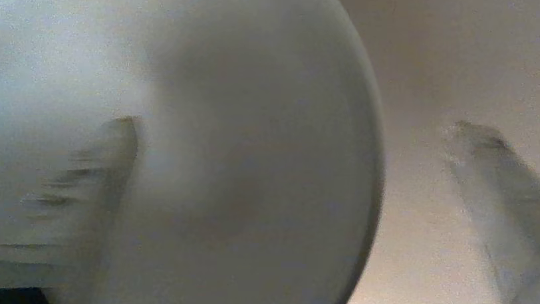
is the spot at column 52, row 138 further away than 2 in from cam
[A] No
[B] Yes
[B]

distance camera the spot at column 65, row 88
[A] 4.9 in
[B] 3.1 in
[A]

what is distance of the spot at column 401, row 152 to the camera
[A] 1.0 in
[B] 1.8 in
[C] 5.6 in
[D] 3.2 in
[C]

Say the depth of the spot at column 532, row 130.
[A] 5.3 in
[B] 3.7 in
[A]

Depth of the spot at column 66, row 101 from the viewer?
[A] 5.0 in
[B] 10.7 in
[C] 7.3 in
[A]

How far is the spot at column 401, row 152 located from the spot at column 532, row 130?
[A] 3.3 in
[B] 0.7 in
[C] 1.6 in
[C]

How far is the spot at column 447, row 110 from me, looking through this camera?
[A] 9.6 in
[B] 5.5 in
[B]

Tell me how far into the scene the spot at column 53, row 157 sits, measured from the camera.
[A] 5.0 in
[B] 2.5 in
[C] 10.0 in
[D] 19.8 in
[A]

